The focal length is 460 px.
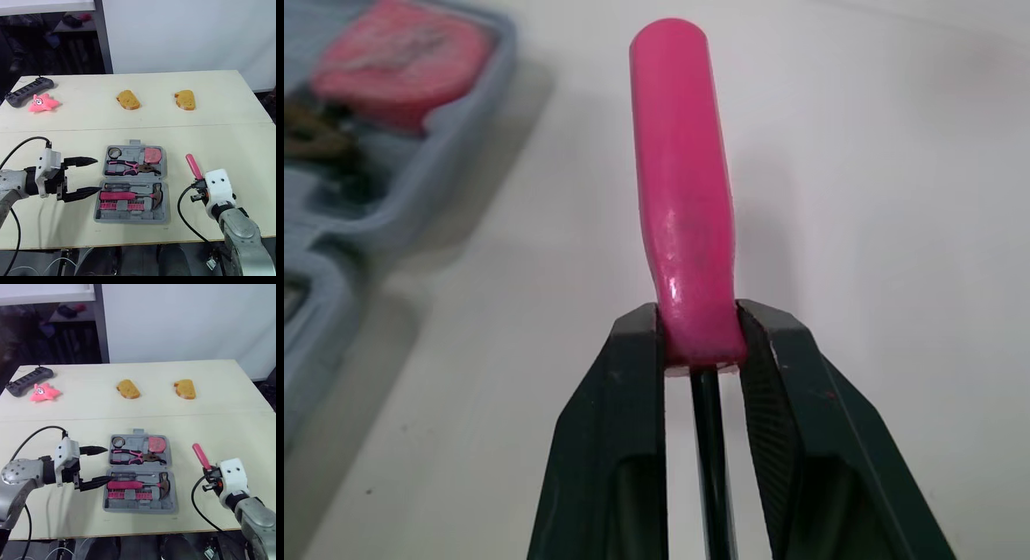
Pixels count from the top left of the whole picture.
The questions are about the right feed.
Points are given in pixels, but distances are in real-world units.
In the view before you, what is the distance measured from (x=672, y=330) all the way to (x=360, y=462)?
0.391 feet

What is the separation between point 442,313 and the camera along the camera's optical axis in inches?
6.56

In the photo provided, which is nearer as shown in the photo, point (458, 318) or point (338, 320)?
point (338, 320)

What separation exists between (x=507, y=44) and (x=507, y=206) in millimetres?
73

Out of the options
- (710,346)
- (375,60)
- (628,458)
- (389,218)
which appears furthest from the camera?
(375,60)

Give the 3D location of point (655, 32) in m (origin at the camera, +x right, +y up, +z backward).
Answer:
(-0.001, 0.063, -0.115)

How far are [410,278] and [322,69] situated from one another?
9.1 centimetres

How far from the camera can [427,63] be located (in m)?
0.183

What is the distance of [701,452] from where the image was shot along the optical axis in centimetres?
8.9

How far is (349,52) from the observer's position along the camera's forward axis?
0.181 meters

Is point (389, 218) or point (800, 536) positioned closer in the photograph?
point (800, 536)

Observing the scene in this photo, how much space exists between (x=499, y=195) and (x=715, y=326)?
136 millimetres

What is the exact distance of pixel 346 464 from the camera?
0.139 metres

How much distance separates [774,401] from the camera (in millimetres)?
68

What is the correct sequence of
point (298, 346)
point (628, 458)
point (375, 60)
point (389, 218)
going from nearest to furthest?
point (628, 458) → point (298, 346) → point (389, 218) → point (375, 60)

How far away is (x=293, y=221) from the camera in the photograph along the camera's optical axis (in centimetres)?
14.5

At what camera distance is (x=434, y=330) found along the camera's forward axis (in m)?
0.164

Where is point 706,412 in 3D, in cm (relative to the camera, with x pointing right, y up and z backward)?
(1.0, -2.6, -9.1)

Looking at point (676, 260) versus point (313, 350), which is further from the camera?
point (313, 350)

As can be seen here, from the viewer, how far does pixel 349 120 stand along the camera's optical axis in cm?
17.8

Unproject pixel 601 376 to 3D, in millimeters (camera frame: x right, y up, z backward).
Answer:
(-9, -14, -68)

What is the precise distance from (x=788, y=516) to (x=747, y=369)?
28 millimetres
